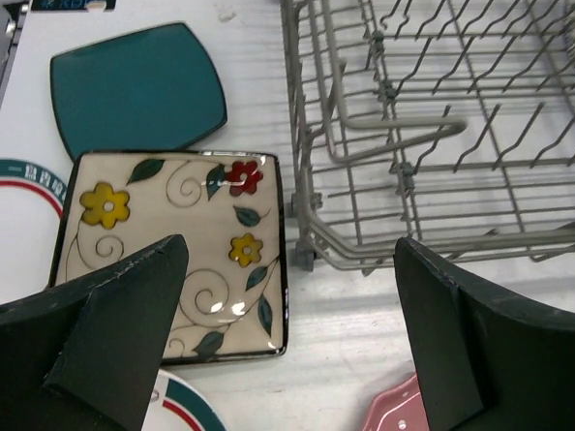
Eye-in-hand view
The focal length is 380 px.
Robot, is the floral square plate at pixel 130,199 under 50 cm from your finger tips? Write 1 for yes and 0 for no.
1
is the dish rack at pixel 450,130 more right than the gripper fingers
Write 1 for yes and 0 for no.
1
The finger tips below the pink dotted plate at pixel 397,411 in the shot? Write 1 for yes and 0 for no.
0.
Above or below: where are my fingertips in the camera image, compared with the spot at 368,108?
In the camera image, the fingertips are below the spot at 368,108.
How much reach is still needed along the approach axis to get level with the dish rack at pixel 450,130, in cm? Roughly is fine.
I'd say 7 cm.
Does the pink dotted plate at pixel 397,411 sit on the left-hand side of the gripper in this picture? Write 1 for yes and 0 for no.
0
